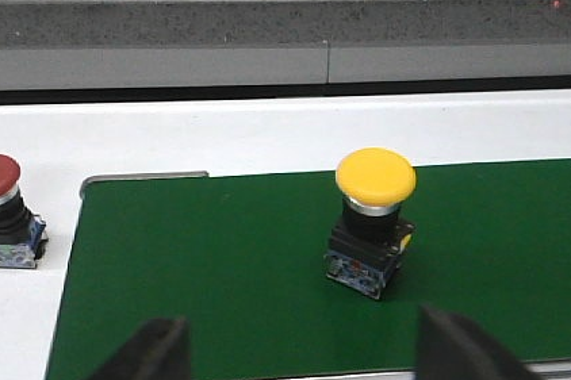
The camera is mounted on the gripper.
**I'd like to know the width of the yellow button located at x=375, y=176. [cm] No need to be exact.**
4 centimetres

